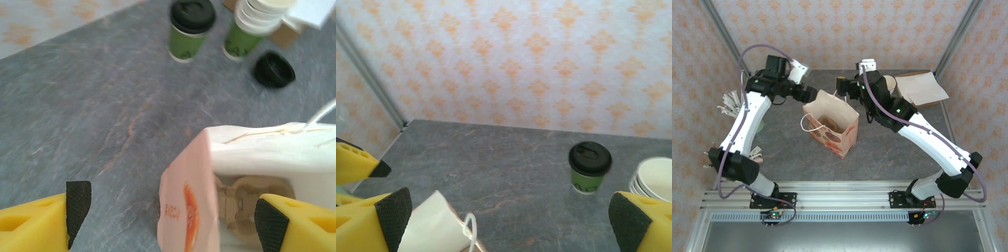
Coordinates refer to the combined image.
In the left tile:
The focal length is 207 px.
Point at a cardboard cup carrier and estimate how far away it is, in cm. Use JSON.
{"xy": [238, 202], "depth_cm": 35.1}
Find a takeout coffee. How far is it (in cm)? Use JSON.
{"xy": [192, 28], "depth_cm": 36.5}
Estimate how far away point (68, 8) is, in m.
0.423
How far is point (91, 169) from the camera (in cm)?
37.0
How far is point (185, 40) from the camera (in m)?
0.394
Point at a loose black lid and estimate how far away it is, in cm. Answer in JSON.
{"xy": [274, 68], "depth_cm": 47.2}
